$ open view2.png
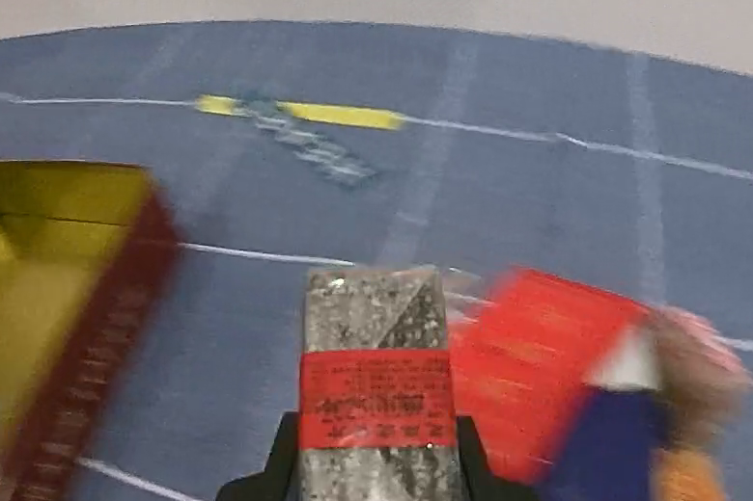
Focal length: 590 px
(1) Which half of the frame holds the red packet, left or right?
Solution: right
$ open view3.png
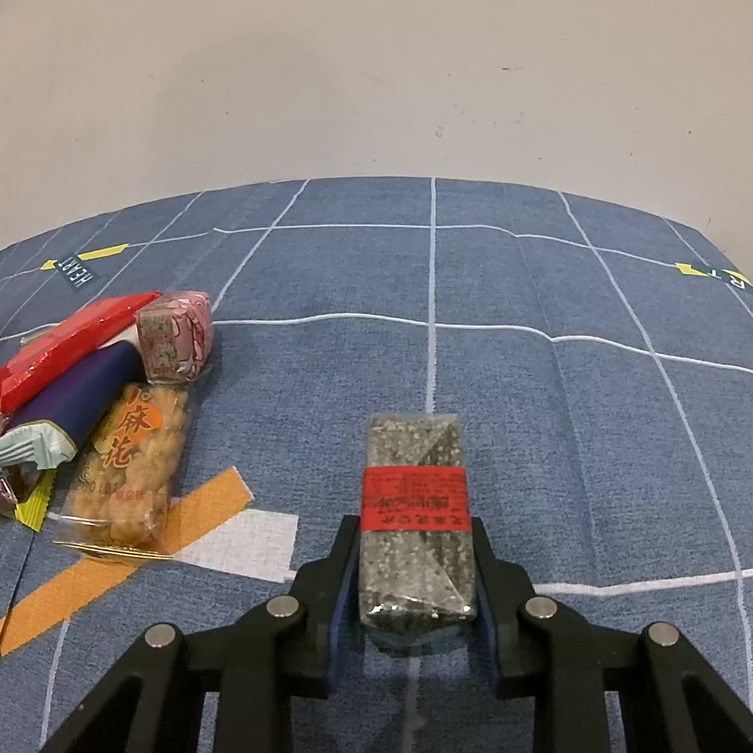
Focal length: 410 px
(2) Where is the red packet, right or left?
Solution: left
